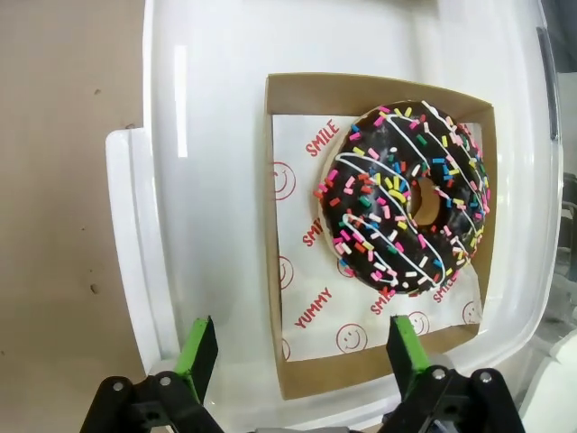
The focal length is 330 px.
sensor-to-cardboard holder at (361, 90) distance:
14 cm
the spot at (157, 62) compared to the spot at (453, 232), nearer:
The spot at (157, 62)
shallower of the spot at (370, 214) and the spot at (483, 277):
The spot at (370, 214)
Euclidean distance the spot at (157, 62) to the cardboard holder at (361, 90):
10 cm
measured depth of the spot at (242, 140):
15 cm
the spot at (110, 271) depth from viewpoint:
15 cm
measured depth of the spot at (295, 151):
15 cm
